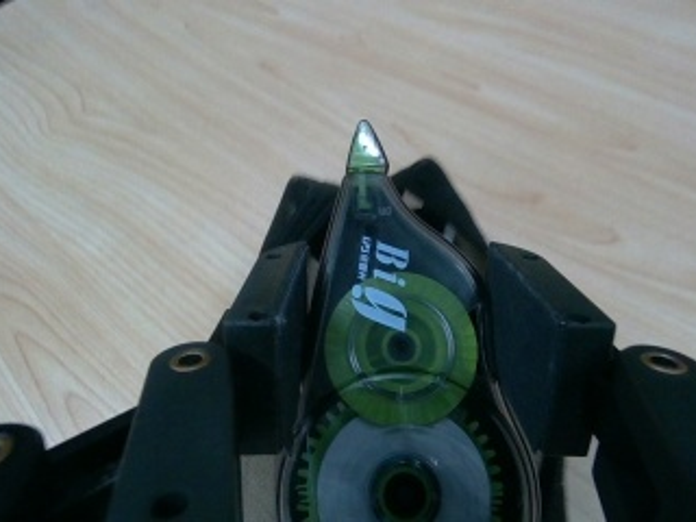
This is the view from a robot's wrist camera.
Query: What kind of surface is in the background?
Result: A light wood-grain surface
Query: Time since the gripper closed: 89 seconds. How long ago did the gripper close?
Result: The gripper closed 89 seconds ago.
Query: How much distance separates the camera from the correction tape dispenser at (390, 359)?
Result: I'd estimate 7.7 centimetres.
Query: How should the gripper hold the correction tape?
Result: Grip it gently by the sides of its casing and keep the tip clear.
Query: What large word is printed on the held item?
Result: Big
